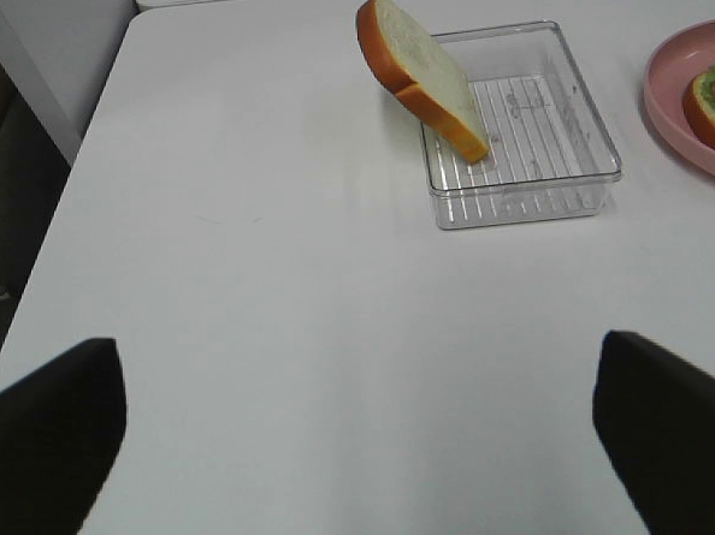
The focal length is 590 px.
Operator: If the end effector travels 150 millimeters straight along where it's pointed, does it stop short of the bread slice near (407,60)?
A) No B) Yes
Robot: B
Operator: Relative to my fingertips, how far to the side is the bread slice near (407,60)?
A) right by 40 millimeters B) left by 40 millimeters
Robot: A
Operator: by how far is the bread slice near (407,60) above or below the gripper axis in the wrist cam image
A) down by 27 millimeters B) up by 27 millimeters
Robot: B
